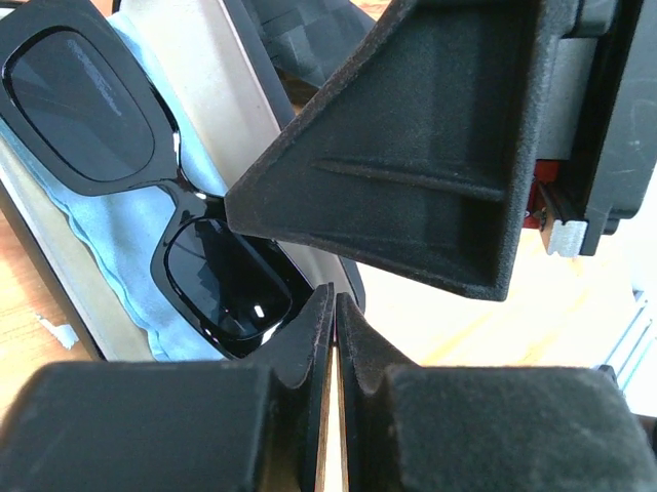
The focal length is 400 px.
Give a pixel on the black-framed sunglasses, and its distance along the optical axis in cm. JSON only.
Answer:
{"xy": [92, 113], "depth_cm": 13.2}

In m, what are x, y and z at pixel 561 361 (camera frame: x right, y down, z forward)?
(0.226, 0.112, 0.397)

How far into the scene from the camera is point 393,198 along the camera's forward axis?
9.7cm

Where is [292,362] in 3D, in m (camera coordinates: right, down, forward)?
(-0.009, 0.023, 0.081)

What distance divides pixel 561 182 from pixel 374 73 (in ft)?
0.178

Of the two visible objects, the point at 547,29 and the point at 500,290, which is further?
the point at 500,290

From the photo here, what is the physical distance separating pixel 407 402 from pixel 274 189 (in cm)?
8.4

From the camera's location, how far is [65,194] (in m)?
0.142

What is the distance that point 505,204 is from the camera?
0.257 ft

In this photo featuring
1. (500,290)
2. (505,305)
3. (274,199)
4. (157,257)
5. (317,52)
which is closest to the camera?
(500,290)

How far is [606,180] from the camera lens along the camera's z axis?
3.13 inches

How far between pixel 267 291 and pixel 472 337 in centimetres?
21.0

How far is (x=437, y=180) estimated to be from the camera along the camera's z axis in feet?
0.277

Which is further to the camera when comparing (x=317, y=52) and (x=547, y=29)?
(x=317, y=52)

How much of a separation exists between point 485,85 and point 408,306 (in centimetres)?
20.5

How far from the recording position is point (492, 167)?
83 mm

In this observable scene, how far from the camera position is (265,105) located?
141 mm

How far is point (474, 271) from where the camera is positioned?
0.296 feet
